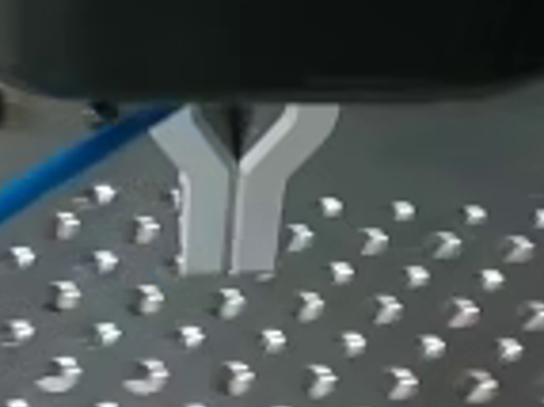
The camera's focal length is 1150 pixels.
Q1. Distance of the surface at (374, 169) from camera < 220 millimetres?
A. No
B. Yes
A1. A. No

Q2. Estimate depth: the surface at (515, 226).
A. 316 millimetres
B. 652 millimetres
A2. A. 316 millimetres

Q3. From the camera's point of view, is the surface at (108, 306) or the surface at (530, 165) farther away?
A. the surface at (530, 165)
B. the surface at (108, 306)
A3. A. the surface at (530, 165)

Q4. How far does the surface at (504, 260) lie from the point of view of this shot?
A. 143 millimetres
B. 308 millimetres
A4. B. 308 millimetres

